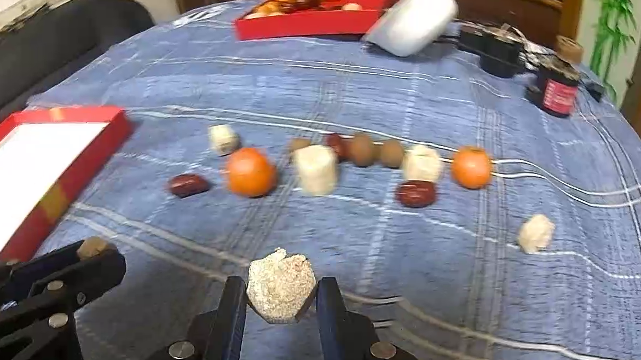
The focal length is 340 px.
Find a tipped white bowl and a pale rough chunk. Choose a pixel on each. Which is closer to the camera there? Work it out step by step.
Tipped white bowl: pixel (412, 14), depth ≈ 30.8 cm
Pale rough chunk: pixel (282, 291), depth ≈ 11.5 cm
Compare the depths: 11.5 < 30.8
Closer to the camera: pale rough chunk
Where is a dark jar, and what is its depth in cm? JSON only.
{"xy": [557, 91], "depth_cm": 26.0}
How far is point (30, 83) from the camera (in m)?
0.954
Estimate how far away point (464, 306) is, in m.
0.161
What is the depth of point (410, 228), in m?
0.204
